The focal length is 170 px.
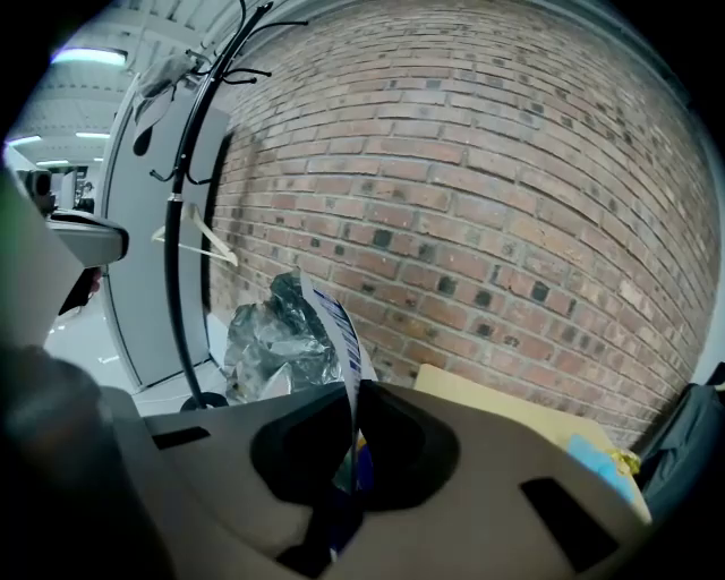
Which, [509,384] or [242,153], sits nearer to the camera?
[509,384]

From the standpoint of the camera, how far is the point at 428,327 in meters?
0.383

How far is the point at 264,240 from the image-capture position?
22.03 inches

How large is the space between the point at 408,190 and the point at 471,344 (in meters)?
0.381

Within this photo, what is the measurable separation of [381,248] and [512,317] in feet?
1.111

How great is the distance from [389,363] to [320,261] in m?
0.341

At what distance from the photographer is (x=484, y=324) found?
32.9 cm

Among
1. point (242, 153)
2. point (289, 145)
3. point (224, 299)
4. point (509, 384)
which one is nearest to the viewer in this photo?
point (509, 384)

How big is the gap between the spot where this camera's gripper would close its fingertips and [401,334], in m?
0.328

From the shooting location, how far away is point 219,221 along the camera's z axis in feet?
2.278

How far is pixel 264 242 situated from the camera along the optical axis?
55.9cm

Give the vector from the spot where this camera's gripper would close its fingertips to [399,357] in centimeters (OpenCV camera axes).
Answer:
(10.4, 10.8, 31.9)

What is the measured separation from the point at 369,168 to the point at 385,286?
0.983 ft

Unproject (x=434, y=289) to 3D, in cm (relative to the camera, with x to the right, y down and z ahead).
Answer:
(16.1, -1.3, 36.4)

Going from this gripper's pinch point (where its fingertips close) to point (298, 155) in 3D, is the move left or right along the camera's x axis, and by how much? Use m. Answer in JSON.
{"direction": "left", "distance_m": 0.197}

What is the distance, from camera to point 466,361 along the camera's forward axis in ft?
1.172

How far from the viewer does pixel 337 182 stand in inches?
16.13

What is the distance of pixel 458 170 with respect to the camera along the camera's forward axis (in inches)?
11.53

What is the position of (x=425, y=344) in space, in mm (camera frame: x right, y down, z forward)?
(154, 120, 392)

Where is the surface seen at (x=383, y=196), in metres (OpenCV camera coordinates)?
(0.051, -0.235, 0.370)

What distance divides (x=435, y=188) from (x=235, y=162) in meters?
0.917

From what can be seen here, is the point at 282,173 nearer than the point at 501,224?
No

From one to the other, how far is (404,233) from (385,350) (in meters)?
0.296

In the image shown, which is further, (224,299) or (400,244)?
(224,299)

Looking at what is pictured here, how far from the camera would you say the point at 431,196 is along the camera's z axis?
32.9 cm

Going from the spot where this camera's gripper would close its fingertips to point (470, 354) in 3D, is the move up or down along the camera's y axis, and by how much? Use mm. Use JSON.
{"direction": "down", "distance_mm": 84}

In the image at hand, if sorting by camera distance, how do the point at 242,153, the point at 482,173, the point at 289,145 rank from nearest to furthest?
the point at 482,173 < the point at 289,145 < the point at 242,153
